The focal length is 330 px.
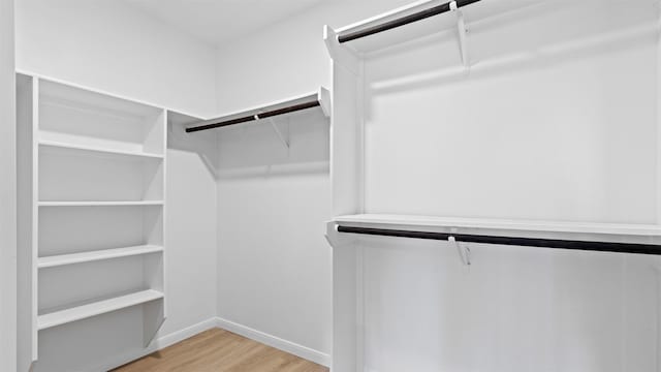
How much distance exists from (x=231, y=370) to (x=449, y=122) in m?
2.05

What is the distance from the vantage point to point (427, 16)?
1.47 metres

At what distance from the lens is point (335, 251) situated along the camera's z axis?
1.86 metres

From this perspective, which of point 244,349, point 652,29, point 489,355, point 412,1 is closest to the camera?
point 652,29

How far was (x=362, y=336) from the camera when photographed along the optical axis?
2.02m

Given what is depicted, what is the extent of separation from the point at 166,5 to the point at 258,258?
1.95 m

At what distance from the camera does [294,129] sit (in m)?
2.42

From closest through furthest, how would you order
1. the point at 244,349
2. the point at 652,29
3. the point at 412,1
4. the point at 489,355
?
the point at 652,29, the point at 489,355, the point at 412,1, the point at 244,349

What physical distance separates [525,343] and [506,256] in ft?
1.32

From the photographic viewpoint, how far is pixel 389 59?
1.94m

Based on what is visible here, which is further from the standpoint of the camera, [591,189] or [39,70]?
[39,70]

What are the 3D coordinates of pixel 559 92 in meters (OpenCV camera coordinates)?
(1.03, -0.42, 1.50)

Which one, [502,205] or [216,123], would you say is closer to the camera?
[502,205]

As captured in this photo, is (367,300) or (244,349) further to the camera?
(244,349)

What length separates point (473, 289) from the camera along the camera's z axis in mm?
1693

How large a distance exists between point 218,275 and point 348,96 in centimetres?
194

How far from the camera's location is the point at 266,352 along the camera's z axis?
2.44 m

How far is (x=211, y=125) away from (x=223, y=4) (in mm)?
847

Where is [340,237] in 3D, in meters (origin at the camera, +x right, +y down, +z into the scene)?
(0.05, 0.28, 1.84)

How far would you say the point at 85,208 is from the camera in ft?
6.88

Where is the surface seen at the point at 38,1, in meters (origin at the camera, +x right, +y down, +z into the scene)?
(-1.68, -1.06, 1.93)

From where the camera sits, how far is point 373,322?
1985 mm

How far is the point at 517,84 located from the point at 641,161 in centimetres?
59
